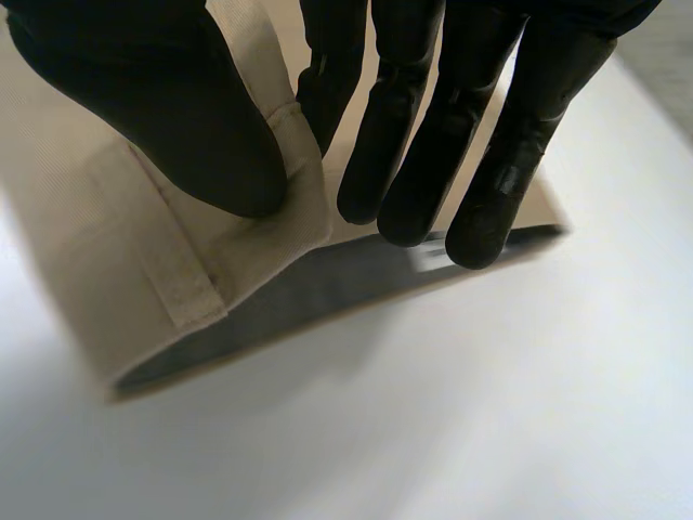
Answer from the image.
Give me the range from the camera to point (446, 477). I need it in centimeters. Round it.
It's 29 cm away.
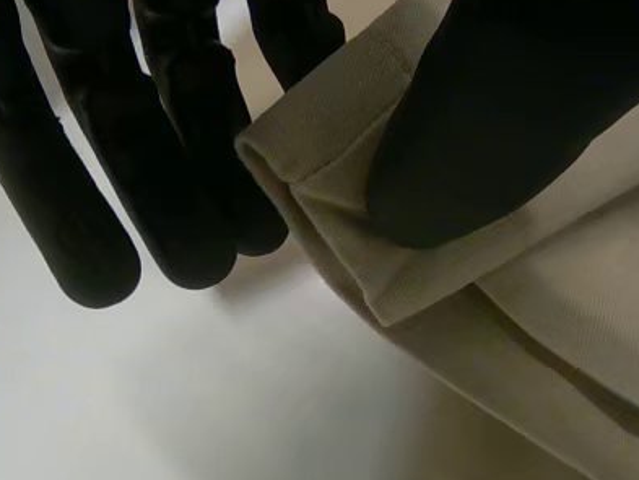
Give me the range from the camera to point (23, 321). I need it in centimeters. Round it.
It's 38 cm away.
